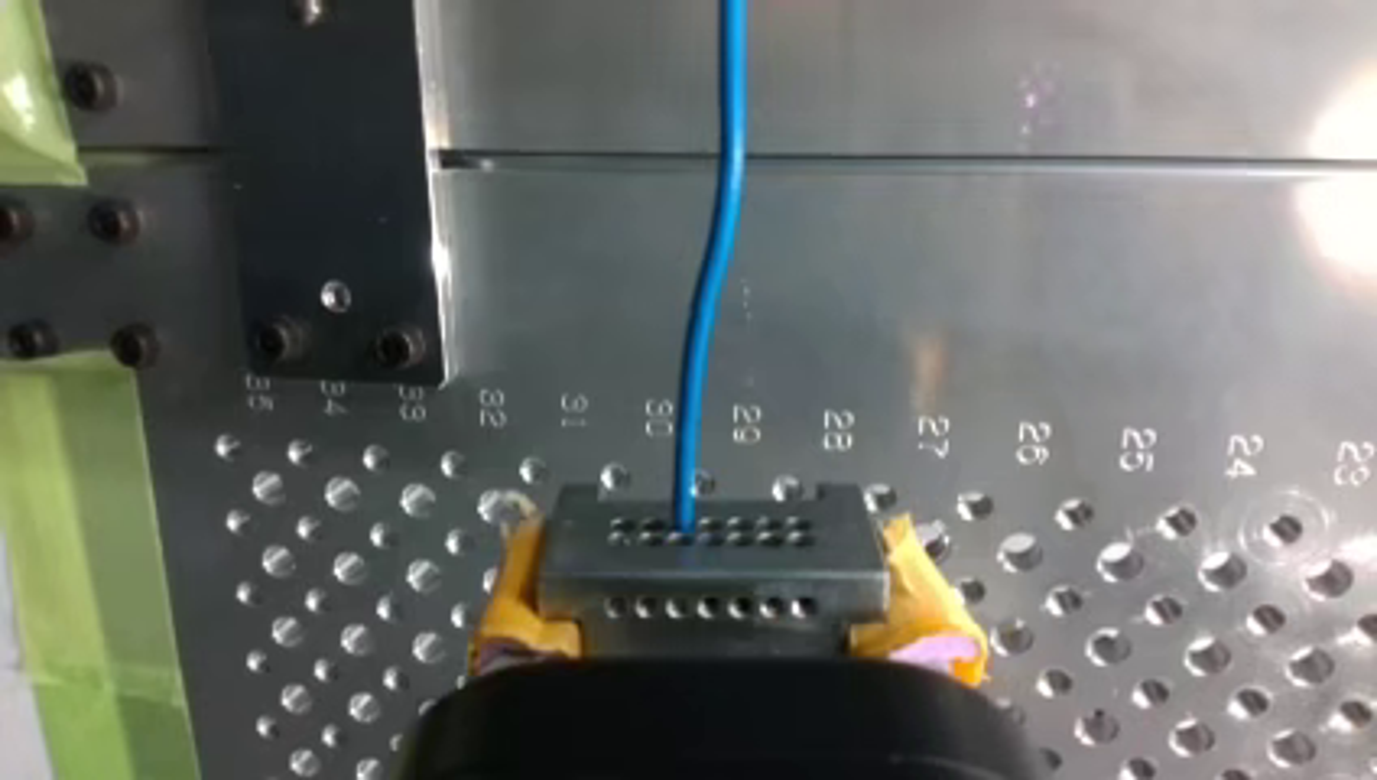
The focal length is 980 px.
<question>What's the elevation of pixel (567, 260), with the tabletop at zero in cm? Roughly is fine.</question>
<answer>0 cm</answer>
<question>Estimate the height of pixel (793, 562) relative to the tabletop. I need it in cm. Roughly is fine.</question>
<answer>10 cm</answer>
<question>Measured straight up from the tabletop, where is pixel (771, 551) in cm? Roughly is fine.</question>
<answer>10 cm</answer>
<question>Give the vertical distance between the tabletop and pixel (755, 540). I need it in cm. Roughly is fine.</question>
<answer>10 cm</answer>
